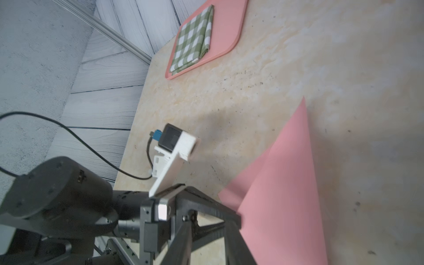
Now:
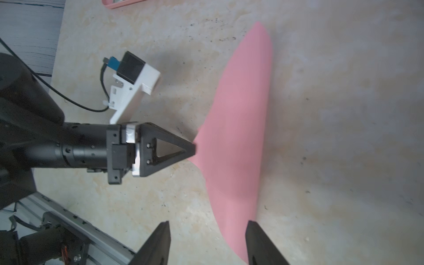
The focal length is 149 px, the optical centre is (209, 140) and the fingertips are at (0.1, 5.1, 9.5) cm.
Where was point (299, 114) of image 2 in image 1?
[342, 149]
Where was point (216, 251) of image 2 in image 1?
out of view
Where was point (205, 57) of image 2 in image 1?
[235, 102]
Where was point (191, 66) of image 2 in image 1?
[224, 112]
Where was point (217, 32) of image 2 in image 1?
[246, 81]
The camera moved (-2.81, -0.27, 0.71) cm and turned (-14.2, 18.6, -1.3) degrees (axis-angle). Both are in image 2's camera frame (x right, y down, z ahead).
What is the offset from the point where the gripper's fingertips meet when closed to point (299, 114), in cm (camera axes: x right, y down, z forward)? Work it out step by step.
In image 1: (342, 149)
Lens distortion: small
Corrected for the turn = (342, 149) rotated by (14.2, -18.6, 1.3) degrees = (274, 115)
Shift in x = 274 - 299 = -25 px
Pixels from centre = 274 - 209 = 65 px
Depth = (focal length * move right - pixels from centre * move ahead) / shift = (149 * (-2.81) - 65 * 0.71) / (-25) = (-418.69 - 46.15) / (-25) = -464.84 / (-25) = 18.6 cm
Right of the camera ~ 11.3 cm
Down from the camera ~ -3.0 cm
From the fingertips = (right, down, depth) - fingertips = (11.3, -3.0, 18.6) - (0.1, 5.1, 9.5) = (11.2, -8.1, 9.1) cm
Would the fingertips close on that exact spot? no
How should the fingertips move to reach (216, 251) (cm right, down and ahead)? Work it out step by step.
In image 1: out of view, so can't triangulate
Estimated depth ~ 21.2 cm
Right of the camera ~ 1.1 cm
Down from the camera ~ 14.8 cm
From the fingertips = (right, down, depth) - fingertips = (1.1, 14.8, 21.2) - (0.1, 5.1, 9.5) = (1.0, 9.7, 11.7) cm
Would the fingertips close on that exact spot? no
